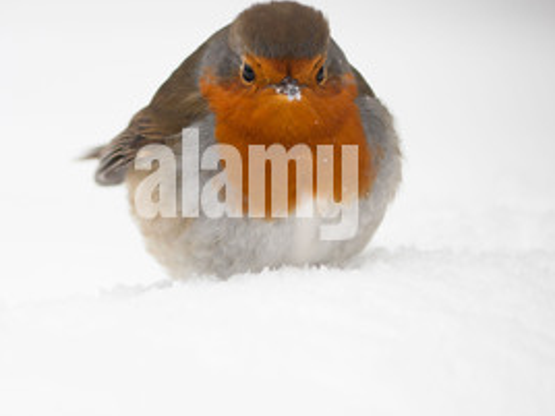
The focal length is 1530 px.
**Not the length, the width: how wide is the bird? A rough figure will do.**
0.07 m.

